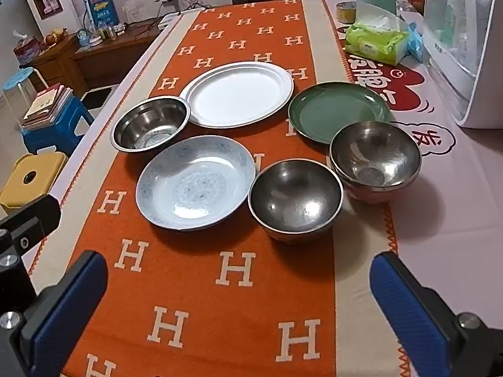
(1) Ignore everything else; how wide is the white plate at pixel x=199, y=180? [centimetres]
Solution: Somewhere near 17.9 centimetres.
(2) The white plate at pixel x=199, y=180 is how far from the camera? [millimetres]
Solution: That's 467 millimetres.
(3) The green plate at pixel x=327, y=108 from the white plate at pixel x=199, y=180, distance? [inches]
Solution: They're about 10.1 inches apart.
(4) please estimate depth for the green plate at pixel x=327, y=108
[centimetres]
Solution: Looks like 53.6 centimetres.
